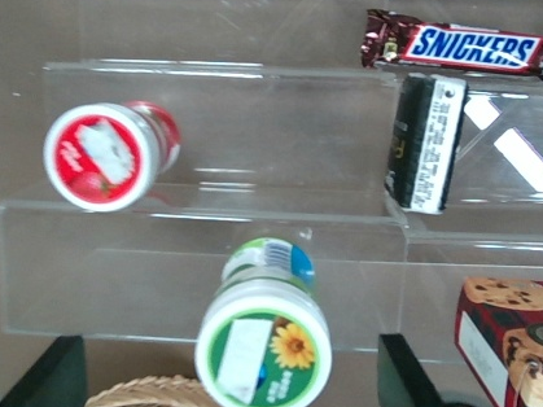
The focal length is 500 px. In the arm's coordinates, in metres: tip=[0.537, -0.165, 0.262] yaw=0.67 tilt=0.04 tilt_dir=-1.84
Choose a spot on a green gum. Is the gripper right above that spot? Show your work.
Green gum: pixel (265, 345)
Spot straight below the gripper: (245, 280)
Offset right in the picture: about 0.007 m
Offset up in the picture: about -0.023 m
Picture right, in the arm's axes = (cos(yaw), sin(yaw)) = (cos(0.67), sin(0.67)) = (0.784, 0.621)
Picture up, in the arm's axes = (-sin(yaw), cos(yaw)) = (-0.621, 0.784)
Move = offset right * picture right + offset up * picture up = 0.007 * (0.784, 0.621) + (-0.023) * (-0.621, 0.784) = (0.020, -0.014) m
Target = tip + move = (0.537, -0.165) + (0.020, -0.014) = (0.557, -0.179) m
Length of the move = sqrt(0.020^2 + (-0.014)^2) = 0.024 m
Lined up (within 0.02 m)? 0.024 >= 0.02, so no
